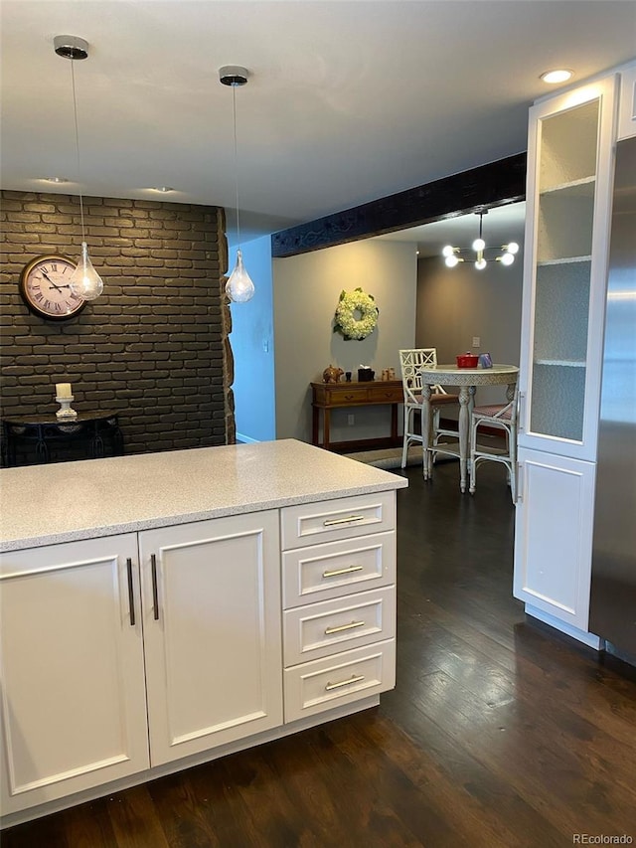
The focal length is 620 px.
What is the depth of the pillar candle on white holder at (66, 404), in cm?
430.9
